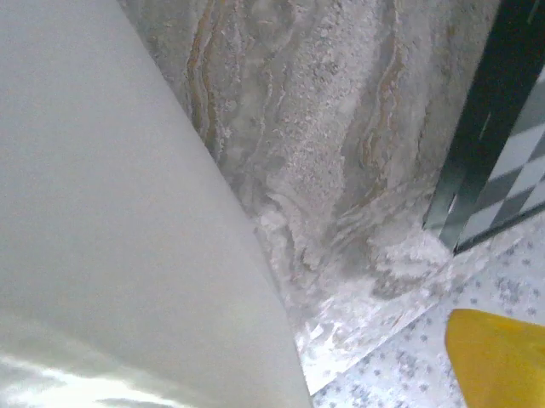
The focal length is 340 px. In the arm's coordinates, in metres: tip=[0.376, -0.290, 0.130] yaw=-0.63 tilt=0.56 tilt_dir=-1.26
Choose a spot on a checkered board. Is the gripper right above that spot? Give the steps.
Checkered board: at (513, 190)
Where the gripper would land: (179, 136)
Offset right in the image ≈ 0.258 m
Offset up in the image ≈ -0.103 m
Image right, in the arm's axes = (cos(yaw), sin(yaw)) = (cos(-0.63), sin(-0.63)) = (0.808, -0.589)
Image up, in the arm's axes = (-sin(yaw), cos(yaw)) = (0.589, 0.808)
Move = offset right × image right + offset up × image up = 0.258 × (0.808, -0.589) + (-0.103) × (0.589, 0.808) = (0.148, -0.235) m
Target = tip + move = (0.376, -0.290) + (0.148, -0.235) = (0.524, -0.525) m
Distance to move = √(0.148² + (-0.235)²) = 0.278 m
Lined up (within 0.02 m)? 0.278 ≥ 0.02, so no
